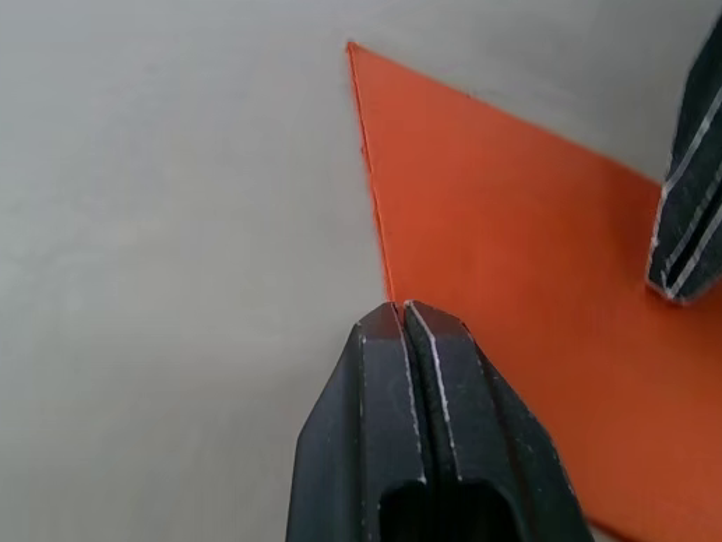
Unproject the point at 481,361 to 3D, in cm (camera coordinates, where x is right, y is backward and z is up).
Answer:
(1.6, -7.2, -1.2)

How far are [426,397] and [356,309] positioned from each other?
0.040m

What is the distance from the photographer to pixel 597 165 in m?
0.120

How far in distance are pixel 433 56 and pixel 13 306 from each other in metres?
0.111

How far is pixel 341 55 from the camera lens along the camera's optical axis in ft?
0.464

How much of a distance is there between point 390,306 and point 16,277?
0.078 m

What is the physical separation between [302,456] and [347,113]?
0.089 meters

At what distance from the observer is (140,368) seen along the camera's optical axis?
9.9cm

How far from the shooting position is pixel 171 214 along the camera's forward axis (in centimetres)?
11.7

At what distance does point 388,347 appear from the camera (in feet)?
0.239

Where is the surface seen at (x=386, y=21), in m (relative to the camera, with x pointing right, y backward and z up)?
(0.007, -0.148, 0.066)

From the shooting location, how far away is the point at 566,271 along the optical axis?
10.6cm

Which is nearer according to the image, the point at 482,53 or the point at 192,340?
the point at 192,340

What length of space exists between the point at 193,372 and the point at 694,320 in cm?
9.4

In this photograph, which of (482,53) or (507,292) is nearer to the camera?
(507,292)

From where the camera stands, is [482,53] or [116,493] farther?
[482,53]

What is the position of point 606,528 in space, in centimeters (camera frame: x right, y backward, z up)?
(3.8, -8.3, -4.0)

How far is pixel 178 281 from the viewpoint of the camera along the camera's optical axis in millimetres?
109

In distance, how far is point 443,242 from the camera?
0.106 meters

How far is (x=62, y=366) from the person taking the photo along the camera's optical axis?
10.0 centimetres

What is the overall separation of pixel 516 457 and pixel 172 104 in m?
0.115
